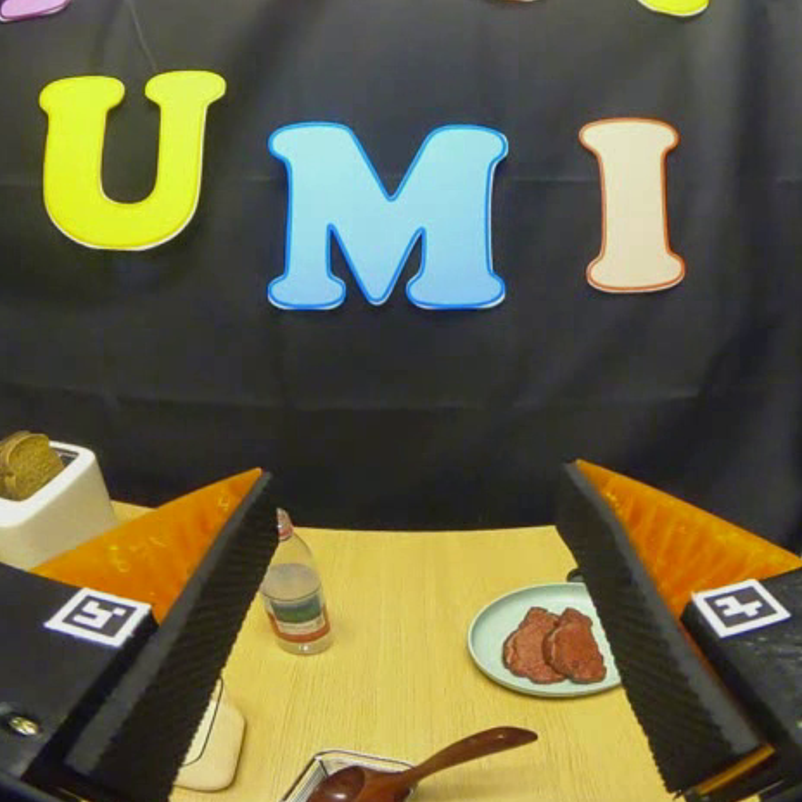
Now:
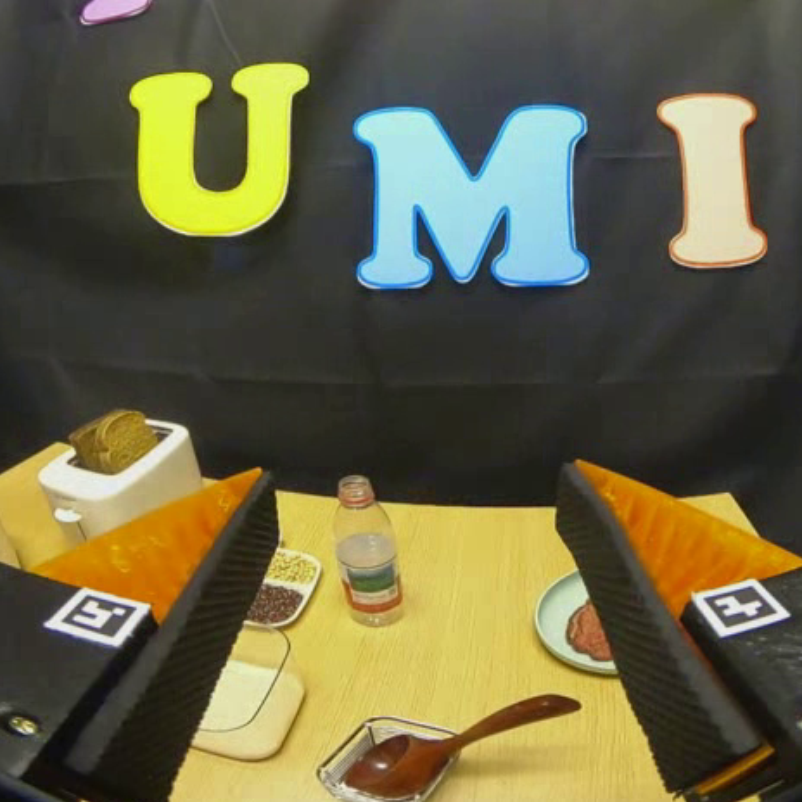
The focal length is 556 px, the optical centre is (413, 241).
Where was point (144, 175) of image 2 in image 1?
[50, 183]
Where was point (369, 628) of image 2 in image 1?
[299, 658]
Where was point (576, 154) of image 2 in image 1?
[496, 176]
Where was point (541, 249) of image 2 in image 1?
[457, 272]
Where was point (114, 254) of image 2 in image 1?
[18, 266]
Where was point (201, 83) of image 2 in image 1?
[113, 89]
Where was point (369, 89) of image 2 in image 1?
[286, 101]
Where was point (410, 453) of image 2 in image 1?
[319, 480]
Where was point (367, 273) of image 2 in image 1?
[278, 293]
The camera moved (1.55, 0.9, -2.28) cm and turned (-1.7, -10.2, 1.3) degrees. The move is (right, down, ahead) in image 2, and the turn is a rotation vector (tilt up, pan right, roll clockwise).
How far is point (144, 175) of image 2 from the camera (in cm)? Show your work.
In image 1: (50, 183)
Lens distortion: too large to triangulate
Depth by eye ≈ 85.5 cm
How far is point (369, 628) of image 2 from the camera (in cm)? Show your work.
In image 1: (299, 658)
Lens distortion: too large to triangulate
Depth by eye ≈ 43.5 cm
